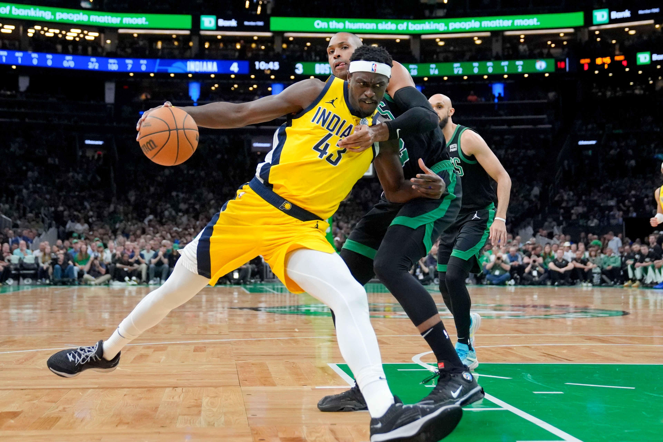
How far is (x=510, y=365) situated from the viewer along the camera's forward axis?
15.4 feet

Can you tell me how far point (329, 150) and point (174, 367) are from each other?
229cm

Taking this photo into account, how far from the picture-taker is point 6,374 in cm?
414

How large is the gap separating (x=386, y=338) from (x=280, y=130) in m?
3.48

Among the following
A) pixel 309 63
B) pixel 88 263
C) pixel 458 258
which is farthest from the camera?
pixel 309 63

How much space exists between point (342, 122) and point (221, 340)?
3.50 m

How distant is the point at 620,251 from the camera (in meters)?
18.4

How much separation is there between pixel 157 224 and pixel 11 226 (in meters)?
5.41

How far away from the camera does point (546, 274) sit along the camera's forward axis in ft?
59.7

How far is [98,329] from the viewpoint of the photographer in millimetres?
6906

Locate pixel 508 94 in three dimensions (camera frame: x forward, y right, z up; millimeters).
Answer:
(36031, 10009, 7126)

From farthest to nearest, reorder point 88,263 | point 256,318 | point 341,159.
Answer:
point 88,263, point 256,318, point 341,159

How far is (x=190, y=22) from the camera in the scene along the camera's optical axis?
3406 cm

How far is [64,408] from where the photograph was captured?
3244mm

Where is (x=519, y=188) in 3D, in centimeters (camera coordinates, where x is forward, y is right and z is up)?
(3022, 888, 154)

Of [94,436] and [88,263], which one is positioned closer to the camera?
[94,436]

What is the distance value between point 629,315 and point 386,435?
752 centimetres

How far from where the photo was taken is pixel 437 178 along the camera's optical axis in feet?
11.2

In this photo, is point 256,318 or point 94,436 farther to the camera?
point 256,318

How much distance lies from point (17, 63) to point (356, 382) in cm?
3215

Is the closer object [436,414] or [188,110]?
[436,414]

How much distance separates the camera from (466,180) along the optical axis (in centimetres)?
483

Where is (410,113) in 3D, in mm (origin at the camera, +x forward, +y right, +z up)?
(3135, 389, 530)
